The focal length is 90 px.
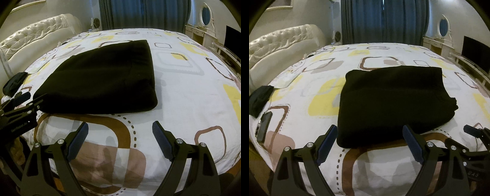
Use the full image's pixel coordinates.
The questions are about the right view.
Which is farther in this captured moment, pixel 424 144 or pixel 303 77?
pixel 303 77

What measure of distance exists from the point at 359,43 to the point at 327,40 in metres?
1.11

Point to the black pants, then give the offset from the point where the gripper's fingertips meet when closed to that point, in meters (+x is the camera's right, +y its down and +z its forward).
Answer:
(393, 104), offset (0.046, -0.028, 0.043)

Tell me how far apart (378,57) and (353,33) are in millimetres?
2624

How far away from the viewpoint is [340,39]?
90.77 inches

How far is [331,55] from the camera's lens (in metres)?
0.77

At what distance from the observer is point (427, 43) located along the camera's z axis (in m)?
2.04

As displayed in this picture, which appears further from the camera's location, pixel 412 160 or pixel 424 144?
pixel 412 160

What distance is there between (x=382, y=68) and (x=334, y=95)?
0.563 feet

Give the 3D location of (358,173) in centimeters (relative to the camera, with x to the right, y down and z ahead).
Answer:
(-2.0, 12.2, 11.9)

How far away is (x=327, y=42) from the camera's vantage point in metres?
1.87

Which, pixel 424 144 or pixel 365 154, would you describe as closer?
pixel 424 144

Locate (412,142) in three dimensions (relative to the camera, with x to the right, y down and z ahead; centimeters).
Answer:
(4.3, 4.3, 8.2)

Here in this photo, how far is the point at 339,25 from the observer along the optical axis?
6.844ft

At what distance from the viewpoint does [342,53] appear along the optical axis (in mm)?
780

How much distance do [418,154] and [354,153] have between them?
0.12 meters

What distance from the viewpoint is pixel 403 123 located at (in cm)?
14.7

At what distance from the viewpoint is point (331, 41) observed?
6.595 ft
